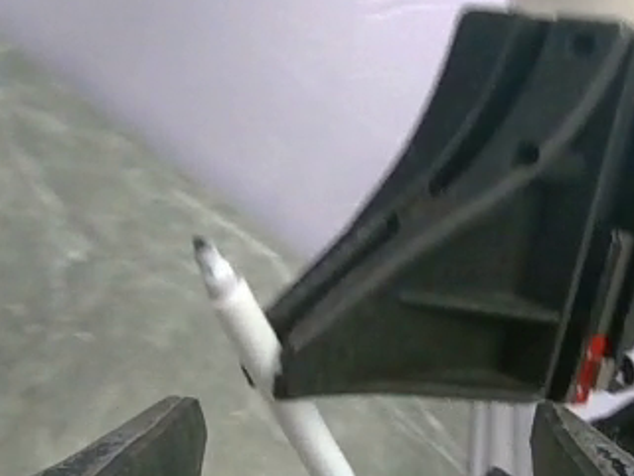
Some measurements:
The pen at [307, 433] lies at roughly 19.8cm from the camera.
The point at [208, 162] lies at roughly 80.4cm from the camera.
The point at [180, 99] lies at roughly 78.8cm from the camera.
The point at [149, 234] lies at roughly 63.7cm from the camera.
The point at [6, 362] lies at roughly 45.8cm from the camera.
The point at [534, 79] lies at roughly 21.8cm from the camera.
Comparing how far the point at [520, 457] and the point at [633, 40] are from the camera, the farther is the point at [520, 457].
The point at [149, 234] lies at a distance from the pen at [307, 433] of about 45.7cm.
